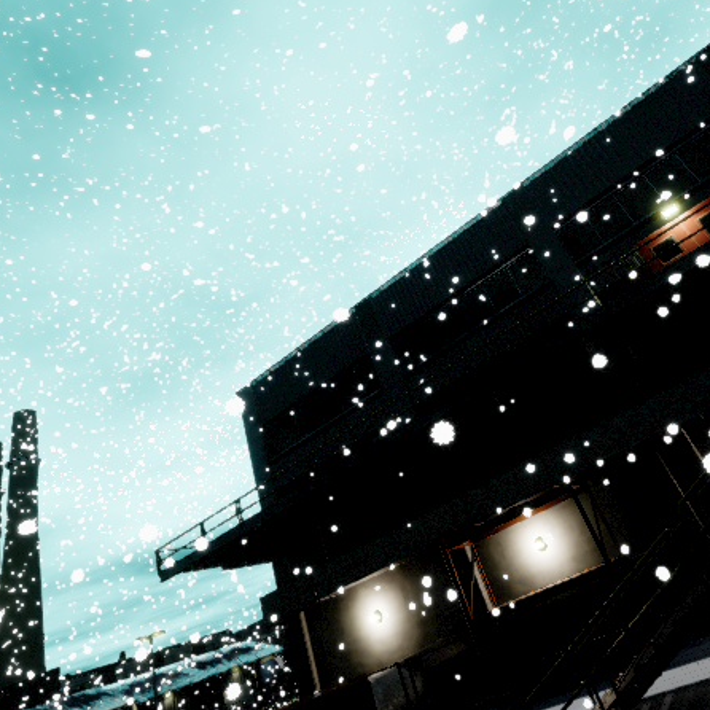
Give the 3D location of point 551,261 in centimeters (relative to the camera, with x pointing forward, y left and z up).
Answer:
(1746, -711, 340)

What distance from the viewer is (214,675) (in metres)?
63.4

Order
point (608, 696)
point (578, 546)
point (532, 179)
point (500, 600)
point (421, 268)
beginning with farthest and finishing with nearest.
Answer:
point (421, 268) → point (532, 179) → point (500, 600) → point (578, 546) → point (608, 696)

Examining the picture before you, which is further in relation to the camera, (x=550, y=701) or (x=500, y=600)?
(x=500, y=600)

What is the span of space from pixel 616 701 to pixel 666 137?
1644 centimetres

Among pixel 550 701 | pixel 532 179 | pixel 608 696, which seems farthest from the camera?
pixel 532 179

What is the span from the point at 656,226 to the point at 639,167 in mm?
2365

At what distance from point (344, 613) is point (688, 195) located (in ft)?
62.2

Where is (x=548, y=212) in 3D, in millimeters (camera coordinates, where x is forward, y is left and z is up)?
(18089, -7297, 5405)

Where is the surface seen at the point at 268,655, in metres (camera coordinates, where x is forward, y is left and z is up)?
(69.53, 10.43, -37.44)

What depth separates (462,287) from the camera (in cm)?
1985

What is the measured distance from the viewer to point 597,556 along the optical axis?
15167 mm

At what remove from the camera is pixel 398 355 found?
841 inches

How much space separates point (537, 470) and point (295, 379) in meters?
12.7

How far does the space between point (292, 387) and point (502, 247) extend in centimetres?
1176

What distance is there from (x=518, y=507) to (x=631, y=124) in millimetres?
13778

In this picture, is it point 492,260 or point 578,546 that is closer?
point 578,546

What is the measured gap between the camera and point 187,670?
6551 cm

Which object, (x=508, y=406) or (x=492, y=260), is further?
(x=492, y=260)

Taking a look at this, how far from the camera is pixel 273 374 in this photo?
1014 inches

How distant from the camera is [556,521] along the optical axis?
52.8 feet

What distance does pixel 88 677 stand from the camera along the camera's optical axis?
2498 inches

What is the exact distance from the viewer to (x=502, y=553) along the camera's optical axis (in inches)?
671
